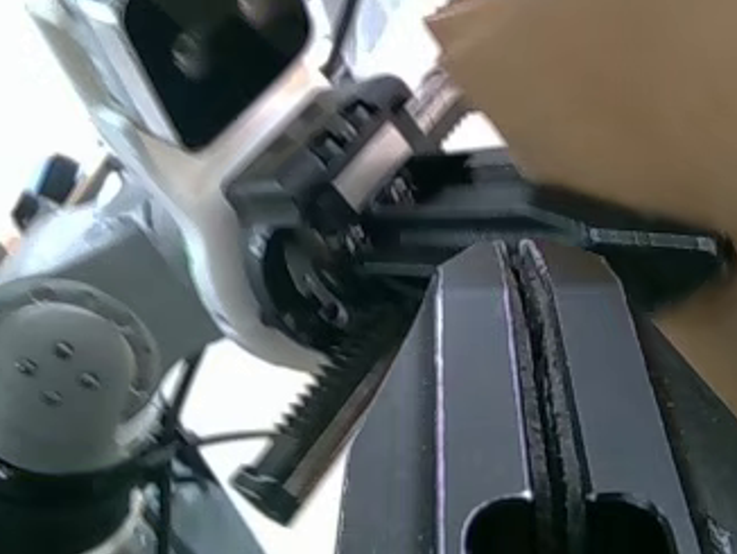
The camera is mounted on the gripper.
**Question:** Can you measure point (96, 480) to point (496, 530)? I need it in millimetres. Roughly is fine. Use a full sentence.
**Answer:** distance from point (96, 480) to point (496, 530) is roughly 238 mm

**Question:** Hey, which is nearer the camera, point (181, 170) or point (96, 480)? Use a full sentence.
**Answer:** Between point (181, 170) and point (96, 480), the lens is nearest to point (181, 170).

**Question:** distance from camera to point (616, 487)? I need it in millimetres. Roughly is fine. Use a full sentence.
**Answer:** In this image, the depth of point (616, 487) is roughly 62 mm.

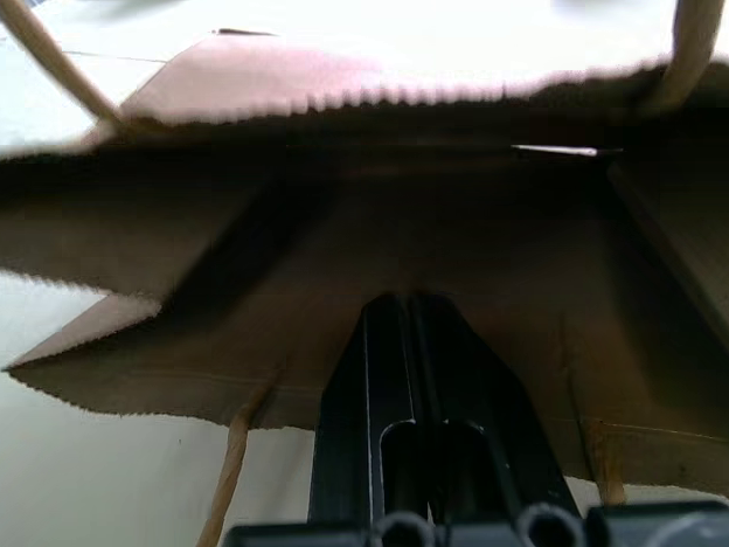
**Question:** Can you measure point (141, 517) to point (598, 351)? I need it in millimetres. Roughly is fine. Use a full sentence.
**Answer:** distance from point (141, 517) to point (598, 351) is roughly 110 mm

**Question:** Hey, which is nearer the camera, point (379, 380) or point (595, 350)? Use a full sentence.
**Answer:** Between point (379, 380) and point (595, 350), the lens is nearest to point (379, 380).

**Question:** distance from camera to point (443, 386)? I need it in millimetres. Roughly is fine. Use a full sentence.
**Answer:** In this image, the depth of point (443, 386) is roughly 66 mm.

